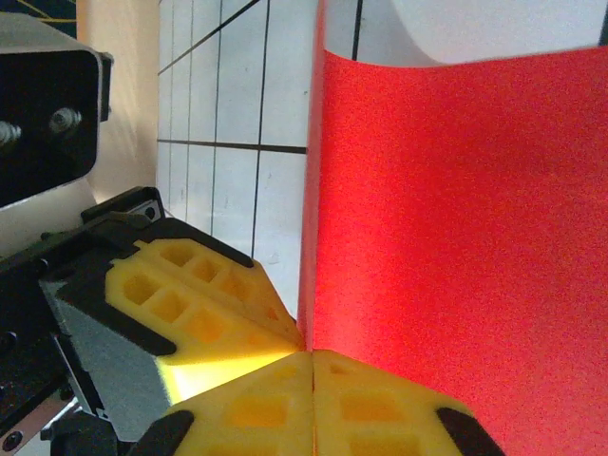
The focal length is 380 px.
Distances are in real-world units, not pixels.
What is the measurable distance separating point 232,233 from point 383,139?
0.610ft

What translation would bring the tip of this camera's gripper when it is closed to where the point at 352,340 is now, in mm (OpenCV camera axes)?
(21, 16, 83)

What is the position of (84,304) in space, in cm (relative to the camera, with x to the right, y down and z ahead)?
(-5.9, 1.9, 10.0)

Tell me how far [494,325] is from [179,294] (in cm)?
9.6

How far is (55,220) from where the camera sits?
128mm

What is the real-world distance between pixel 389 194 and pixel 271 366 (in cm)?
9.4

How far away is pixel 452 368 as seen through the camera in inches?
5.04

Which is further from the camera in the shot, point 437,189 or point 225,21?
point 225,21

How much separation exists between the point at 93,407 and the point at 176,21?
18.93 inches

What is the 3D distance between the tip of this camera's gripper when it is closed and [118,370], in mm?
54

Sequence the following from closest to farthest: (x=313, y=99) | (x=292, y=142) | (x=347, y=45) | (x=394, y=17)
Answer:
(x=394, y=17) → (x=347, y=45) → (x=313, y=99) → (x=292, y=142)

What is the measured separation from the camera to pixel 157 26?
1.899ft

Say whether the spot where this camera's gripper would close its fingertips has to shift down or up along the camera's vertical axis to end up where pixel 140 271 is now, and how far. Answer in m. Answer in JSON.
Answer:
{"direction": "up", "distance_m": 0.023}

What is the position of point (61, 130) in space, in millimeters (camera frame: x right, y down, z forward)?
(-72, -30, 110)

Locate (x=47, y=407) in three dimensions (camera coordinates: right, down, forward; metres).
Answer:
(-0.086, 0.059, 0.124)

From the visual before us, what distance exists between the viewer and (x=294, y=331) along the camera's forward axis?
11.0 centimetres

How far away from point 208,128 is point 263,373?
32.1 cm

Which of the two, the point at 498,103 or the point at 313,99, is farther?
the point at 313,99

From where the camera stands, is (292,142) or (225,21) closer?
(292,142)

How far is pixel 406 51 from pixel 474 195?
0.063 metres

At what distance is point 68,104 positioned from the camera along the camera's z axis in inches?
4.28

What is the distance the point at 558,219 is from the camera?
0.321 feet

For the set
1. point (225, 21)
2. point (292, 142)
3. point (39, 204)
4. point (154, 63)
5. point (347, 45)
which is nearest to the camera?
point (39, 204)

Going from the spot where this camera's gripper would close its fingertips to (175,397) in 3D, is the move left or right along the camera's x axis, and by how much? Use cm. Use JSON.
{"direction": "left", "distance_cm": 3.5}

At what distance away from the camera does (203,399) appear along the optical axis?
6.8cm

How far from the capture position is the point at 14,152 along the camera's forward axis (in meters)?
0.100

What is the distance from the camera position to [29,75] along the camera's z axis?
0.311 feet
